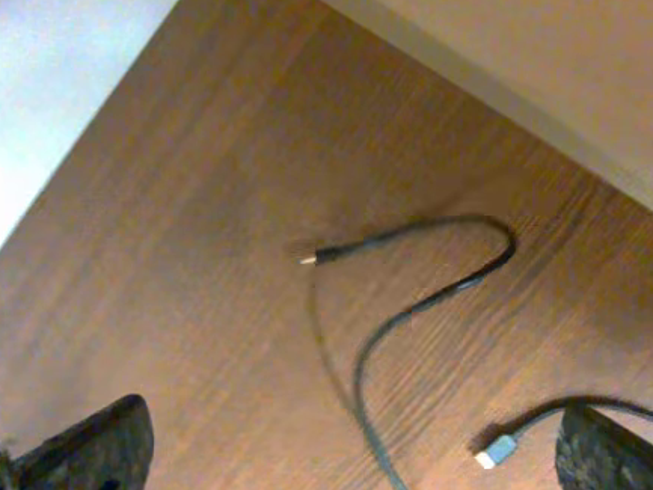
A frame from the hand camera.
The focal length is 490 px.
> Point (192, 76) is how far from the camera?
A) 46.5 cm
B) 27.2 cm
C) 79.5 cm
A
> In this photo, does point (435, 273) lie less than 50 cm from the point the shot was taken from?
A) Yes
B) No
A
> Distance, point (122, 275) to point (435, 273)?
A) 4.9 cm
B) 8.8 cm
C) 15.8 cm
D) 28.3 cm
D
> Judging by depth only, is point (98, 231) nearer to the viewer than point (128, 478)?
A) Yes
B) No
B
> What is the depth value of point (560, 157)?
A) 23.9 cm
B) 34.2 cm
B
